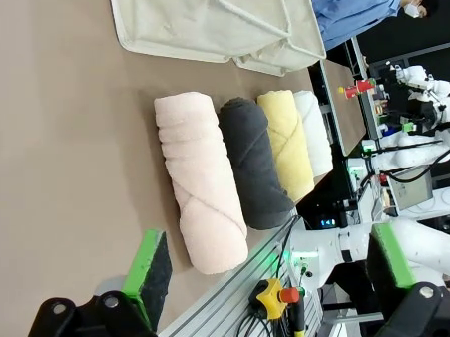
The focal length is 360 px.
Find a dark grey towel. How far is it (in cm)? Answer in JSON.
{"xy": [242, 122], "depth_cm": 53.8}
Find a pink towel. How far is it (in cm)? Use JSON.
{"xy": [195, 150], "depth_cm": 40.3}
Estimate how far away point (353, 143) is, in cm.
227.5
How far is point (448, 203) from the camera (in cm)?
374.4
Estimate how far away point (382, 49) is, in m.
4.07
